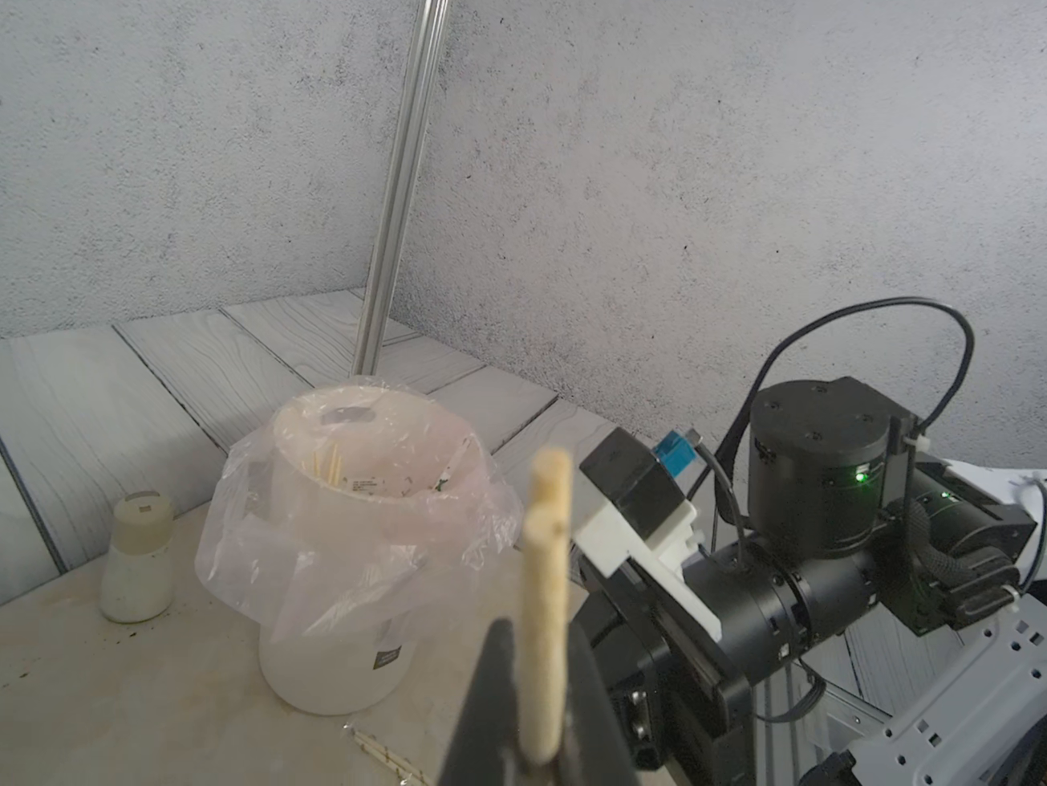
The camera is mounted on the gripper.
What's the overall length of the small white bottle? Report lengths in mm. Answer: 120
